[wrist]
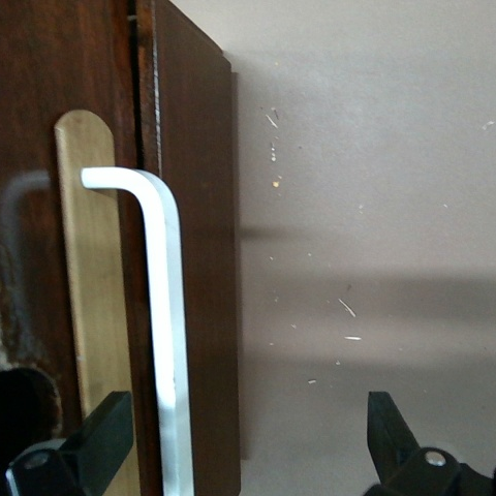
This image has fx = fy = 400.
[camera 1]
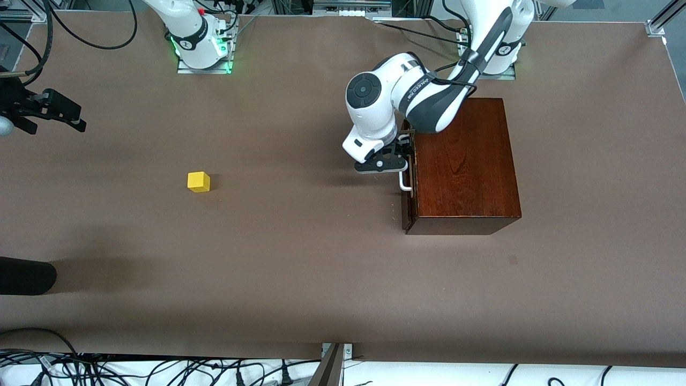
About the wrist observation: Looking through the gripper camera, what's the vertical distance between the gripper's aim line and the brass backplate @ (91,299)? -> 0.045 m up
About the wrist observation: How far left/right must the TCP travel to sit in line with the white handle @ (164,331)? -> 0.031 m left
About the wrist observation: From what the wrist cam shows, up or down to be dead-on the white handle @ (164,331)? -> up
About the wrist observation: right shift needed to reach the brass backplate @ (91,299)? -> no
